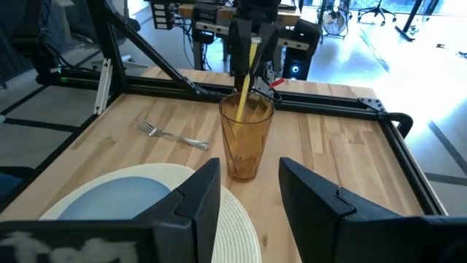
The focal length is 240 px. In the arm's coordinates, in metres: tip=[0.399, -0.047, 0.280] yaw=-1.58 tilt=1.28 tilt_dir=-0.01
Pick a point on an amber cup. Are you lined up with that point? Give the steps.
Amber cup: at (245, 132)
Going straight down, the gripper lands: below the image
Offset right in the image ≈ 0.010 m
Offset up in the image ≈ 0.217 m
Image right, in the arm's axes = (cos(yaw), sin(yaw)) = (cos(-1.58), sin(-1.58)) = (-0.009, -1.000)
Image up, in the arm's axes = (-sin(yaw), cos(yaw)) = (1.000, -0.009)
Move = offset right × image right + offset up × image up = 0.010 × (-0.009, -1.000) + 0.217 × (1.000, -0.009) = (0.217, -0.012) m
New position = tip + move = (0.399, -0.047) + (0.217, -0.012) = (0.616, -0.059) m
Distance to move = √(0.217² + (-0.012)²) = 0.217 m
Lined up (within 0.02 m)? 0.217 ≥ 0.02, so no
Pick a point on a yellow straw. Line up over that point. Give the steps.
Yellow straw: at (255, 39)
Going straight down, the gripper lands: below the image
Offset right in the image ≈ 0.022 m
Offset up in the image ≈ 0.254 m
Image right, in the arm's axes = (cos(yaw), sin(yaw)) = (cos(-1.58), sin(-1.58)) = (-0.009, -1.000)
Image up, in the arm's axes = (-sin(yaw), cos(yaw)) = (1.000, -0.009)
Move = offset right × image right + offset up × image up = 0.022 × (-0.009, -1.000) + 0.254 × (1.000, -0.009) = (0.254, -0.024) m
New position = tip + move = (0.399, -0.047) + (0.254, -0.024) = (0.653, -0.071) m
Distance to move = √(0.254² + (-0.024)²) = 0.255 m
Lined up already (within 0.02 m)? 0.255 ≥ 0.02, so no
